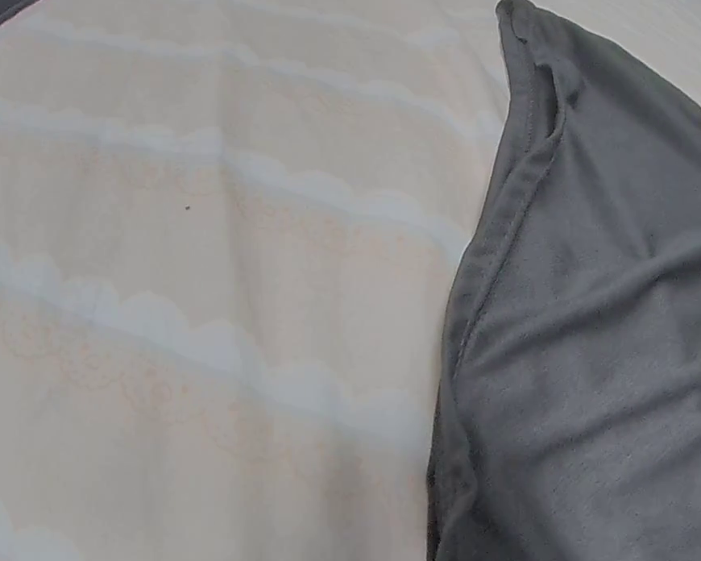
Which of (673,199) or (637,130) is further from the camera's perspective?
(637,130)

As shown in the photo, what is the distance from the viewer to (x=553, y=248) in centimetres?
15.6

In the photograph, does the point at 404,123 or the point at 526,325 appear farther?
the point at 404,123

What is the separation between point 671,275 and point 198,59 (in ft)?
0.859

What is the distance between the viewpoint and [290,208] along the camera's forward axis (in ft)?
0.536

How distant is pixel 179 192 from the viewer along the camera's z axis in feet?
0.545

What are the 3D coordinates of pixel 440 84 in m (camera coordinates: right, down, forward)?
(0.043, -0.107, 0.222)

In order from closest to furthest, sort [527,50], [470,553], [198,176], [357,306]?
[470,553], [357,306], [198,176], [527,50]

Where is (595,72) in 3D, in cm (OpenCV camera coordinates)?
(14.9, -14.7, 24.2)

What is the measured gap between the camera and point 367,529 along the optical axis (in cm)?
10.1

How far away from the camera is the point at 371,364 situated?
0.423 feet

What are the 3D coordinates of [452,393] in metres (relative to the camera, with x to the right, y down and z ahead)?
(0.030, 0.034, 0.121)

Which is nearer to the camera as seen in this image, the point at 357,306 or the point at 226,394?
the point at 226,394

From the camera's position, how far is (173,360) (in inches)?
4.98

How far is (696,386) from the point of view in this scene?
0.124 metres

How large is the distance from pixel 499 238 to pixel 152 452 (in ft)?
0.455

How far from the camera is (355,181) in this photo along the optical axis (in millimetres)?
173

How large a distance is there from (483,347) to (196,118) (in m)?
0.161

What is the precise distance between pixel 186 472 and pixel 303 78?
7.45 inches

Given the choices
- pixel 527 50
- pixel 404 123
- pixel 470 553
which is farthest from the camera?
pixel 527 50

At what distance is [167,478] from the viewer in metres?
0.107

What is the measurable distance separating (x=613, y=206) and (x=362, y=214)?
0.116 m

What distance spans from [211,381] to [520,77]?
22.1 centimetres
